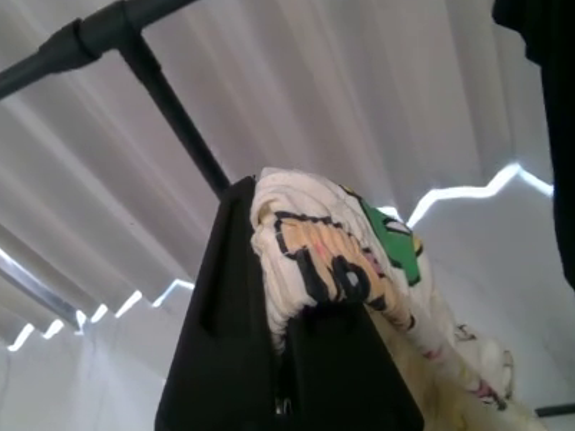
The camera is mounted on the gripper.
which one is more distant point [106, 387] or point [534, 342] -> point [106, 387]
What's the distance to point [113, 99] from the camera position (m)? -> 1.02 metres
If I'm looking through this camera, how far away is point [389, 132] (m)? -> 1.30 metres
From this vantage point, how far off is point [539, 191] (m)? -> 1.42 metres
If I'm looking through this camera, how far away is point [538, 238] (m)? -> 1.33 metres
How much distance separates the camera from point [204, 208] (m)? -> 1.33 metres
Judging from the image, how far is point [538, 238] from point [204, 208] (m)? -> 0.90 metres
